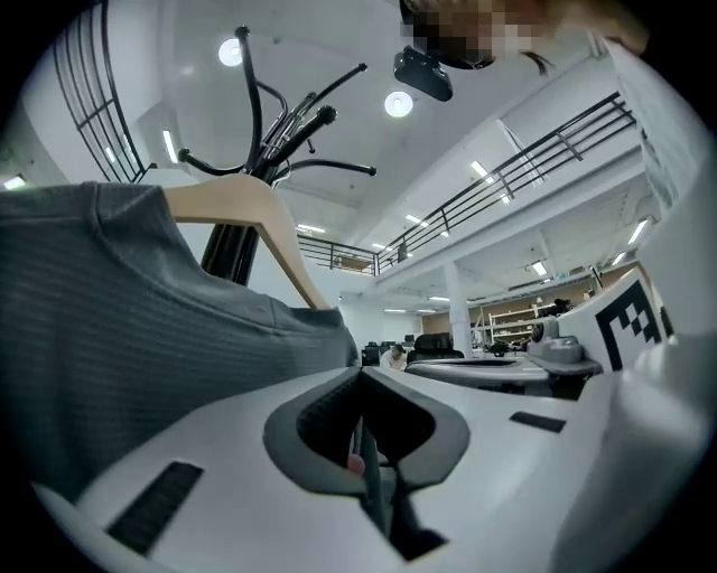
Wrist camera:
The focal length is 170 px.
For this image, determine the depth of pixel column 475, row 231. (in meters) Answer in JSON. -> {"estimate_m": 2.54}
depth of pixel column 251, row 152
(in meters) Answer in JSON. -> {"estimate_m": 0.18}
am i right that pixel column 434, row 259 is further from camera than pixel column 323, row 171
Answer in JSON. -> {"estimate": false}
When you look at this picture and think about how far things are from the camera, which would you say is nearer, pixel column 333, row 193 or pixel column 424, row 349? Answer in JSON. -> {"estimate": "pixel column 424, row 349"}
Could you estimate how far pixel column 424, row 343 is from the camera (meters)? Answer in JSON. -> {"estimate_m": 1.43}
